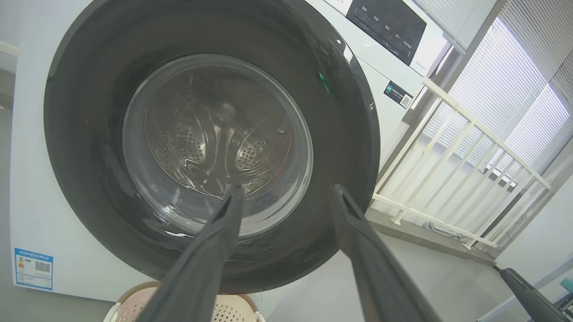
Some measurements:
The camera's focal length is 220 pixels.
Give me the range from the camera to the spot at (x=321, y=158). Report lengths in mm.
371
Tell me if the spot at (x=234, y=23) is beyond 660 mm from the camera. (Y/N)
N
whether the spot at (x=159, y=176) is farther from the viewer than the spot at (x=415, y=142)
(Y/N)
N
